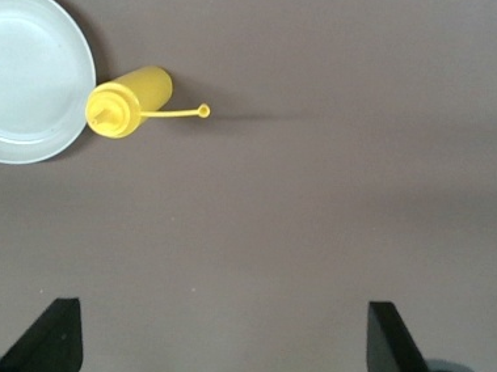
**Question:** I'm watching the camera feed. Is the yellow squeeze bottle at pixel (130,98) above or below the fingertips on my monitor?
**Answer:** Above

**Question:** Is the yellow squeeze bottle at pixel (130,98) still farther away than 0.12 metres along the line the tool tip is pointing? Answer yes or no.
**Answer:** Yes

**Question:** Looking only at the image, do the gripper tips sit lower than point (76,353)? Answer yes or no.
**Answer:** No

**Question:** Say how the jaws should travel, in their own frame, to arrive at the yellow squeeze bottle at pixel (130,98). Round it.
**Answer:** Left 10 centimetres; up 6 centimetres; forward 27 centimetres

